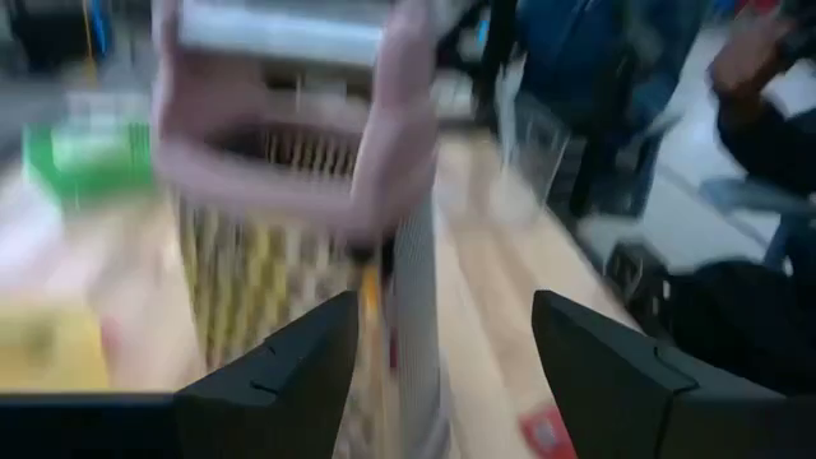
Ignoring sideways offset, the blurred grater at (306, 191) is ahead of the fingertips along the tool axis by 4.3 centimetres.
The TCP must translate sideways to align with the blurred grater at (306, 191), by 4.7 centimetres left.
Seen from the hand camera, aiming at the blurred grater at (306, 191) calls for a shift up.
